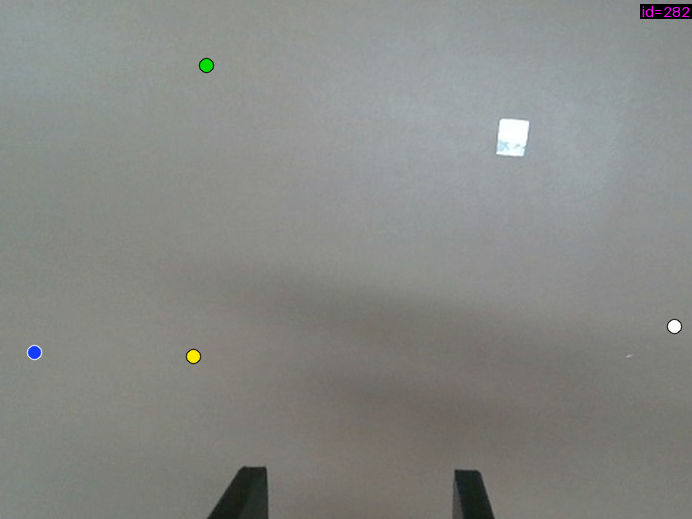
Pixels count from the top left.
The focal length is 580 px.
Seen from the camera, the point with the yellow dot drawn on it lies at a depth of 58.3 centimetres.
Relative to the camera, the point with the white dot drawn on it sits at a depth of 48.8 centimetres.
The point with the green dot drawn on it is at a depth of 53.9 centimetres.
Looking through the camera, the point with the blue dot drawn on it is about 61.7 centimetres away.
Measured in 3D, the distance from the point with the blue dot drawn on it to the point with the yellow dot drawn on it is 17.3 centimetres.
